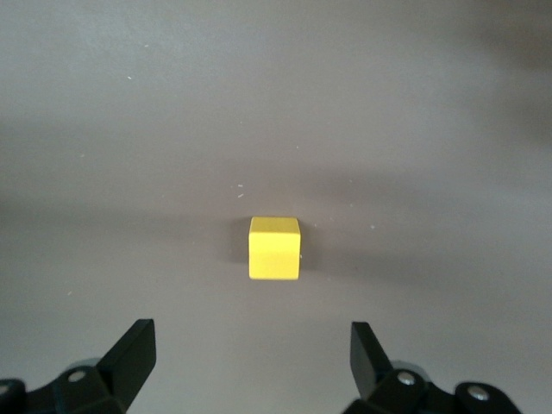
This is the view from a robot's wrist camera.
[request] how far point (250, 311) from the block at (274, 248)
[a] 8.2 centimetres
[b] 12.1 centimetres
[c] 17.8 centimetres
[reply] [b] 12.1 centimetres
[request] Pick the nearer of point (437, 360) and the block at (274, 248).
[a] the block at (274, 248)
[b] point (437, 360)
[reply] [a] the block at (274, 248)
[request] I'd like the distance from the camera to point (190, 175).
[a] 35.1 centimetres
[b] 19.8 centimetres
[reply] [a] 35.1 centimetres
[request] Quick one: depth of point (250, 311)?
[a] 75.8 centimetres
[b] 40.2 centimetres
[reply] [b] 40.2 centimetres
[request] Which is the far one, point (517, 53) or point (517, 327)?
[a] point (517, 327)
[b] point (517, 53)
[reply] [a] point (517, 327)
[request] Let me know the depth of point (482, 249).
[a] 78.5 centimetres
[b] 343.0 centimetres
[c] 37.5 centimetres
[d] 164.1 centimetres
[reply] [c] 37.5 centimetres
